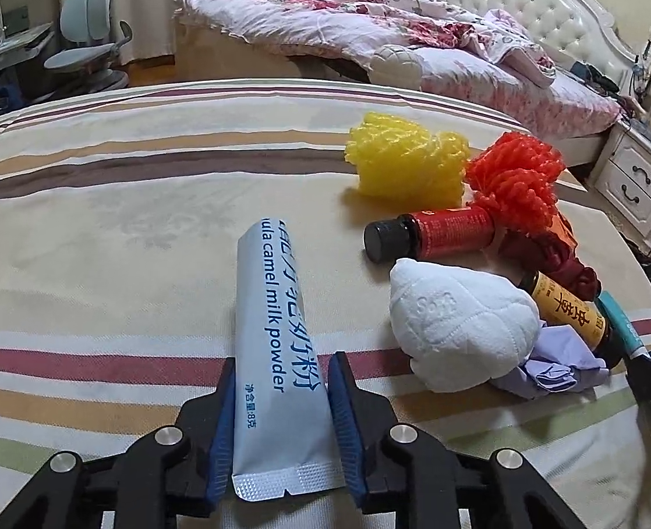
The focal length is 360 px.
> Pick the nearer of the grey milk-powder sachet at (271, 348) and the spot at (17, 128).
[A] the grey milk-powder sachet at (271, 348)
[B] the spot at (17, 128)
[A] the grey milk-powder sachet at (271, 348)
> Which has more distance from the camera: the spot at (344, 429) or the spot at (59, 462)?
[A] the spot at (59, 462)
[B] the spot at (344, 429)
[B] the spot at (344, 429)
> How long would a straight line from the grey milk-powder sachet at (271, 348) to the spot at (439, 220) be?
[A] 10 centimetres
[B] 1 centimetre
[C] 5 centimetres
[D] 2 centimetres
[A] 10 centimetres
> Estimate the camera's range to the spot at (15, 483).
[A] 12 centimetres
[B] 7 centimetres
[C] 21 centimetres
[B] 7 centimetres
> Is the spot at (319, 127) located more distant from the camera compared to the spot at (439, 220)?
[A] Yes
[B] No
[A] Yes
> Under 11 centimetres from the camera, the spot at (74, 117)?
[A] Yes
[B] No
[B] No
